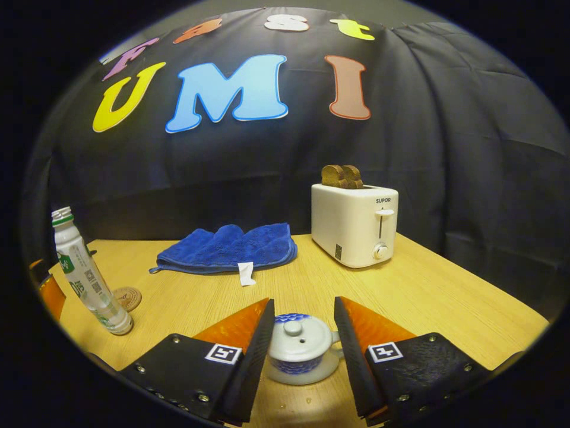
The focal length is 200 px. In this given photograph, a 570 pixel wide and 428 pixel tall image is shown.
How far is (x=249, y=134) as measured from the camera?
1.588 feet

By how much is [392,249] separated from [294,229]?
1.009 ft

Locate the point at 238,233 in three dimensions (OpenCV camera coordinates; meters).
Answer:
(-0.117, 0.056, 0.462)

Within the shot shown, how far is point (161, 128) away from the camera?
441mm

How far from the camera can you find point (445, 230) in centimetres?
42.3

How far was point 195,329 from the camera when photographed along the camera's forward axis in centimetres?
18.6

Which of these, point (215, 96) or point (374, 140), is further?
point (374, 140)

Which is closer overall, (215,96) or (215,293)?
(215,293)

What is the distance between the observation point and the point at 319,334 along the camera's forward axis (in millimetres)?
114

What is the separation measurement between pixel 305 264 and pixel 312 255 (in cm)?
4.7

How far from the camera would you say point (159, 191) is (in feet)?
1.637

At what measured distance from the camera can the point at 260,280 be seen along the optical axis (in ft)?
1.055

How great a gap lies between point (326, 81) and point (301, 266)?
62.5cm

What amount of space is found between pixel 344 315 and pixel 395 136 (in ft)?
2.136

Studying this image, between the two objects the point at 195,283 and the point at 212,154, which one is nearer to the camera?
the point at 195,283

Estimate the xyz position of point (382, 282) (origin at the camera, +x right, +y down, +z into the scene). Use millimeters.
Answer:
(164, 132, 270)

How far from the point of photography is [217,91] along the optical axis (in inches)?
17.15

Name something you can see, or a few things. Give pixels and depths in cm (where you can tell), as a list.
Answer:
- lidded white-and-blue ceramic teapot [301,348]: 10.2 cm
- round brown coaster [126,298]
